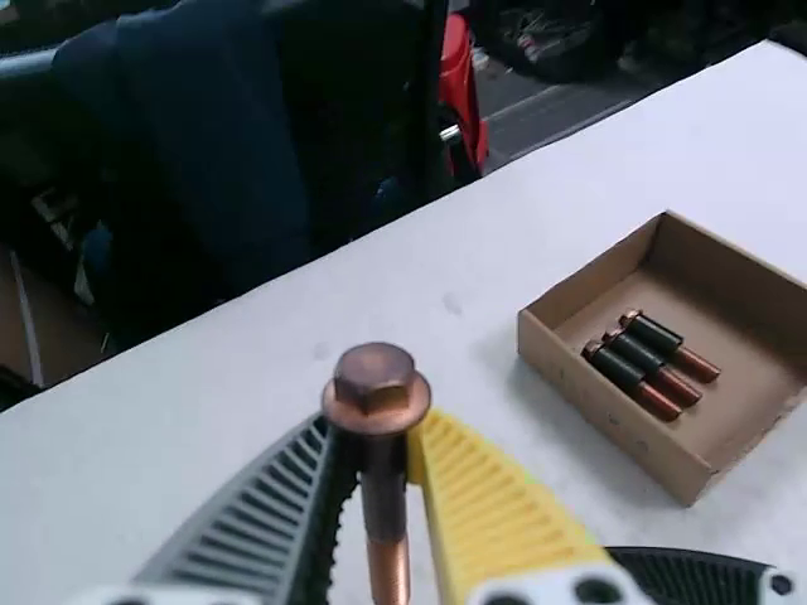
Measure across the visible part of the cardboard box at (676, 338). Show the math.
Physical size ≈ 17.1 cm
Edge pixels: (593, 425), (754, 258)
Apparent size = √((754 − 593)² + (425 − 258)²) = 232 px
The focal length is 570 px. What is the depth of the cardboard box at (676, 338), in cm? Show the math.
Depth = focal length × physical size / apparent size = 570 × 17.1 / 232 = 42.0 cm
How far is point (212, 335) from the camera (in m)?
0.519
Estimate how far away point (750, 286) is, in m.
0.426
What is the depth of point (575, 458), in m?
0.392
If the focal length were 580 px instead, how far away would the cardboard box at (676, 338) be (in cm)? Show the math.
Depth = focal length × physical size / apparent size = 580 × 17.1 / 232 = 42.8 cm
